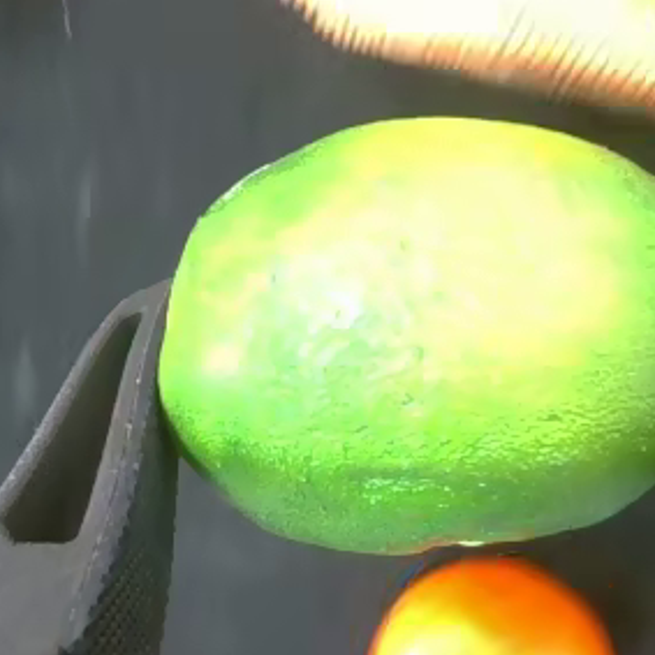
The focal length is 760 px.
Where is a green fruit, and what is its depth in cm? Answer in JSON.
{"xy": [457, 325], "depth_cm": 8.3}
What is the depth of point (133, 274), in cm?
23.9
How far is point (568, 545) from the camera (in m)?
0.249
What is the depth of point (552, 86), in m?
0.212
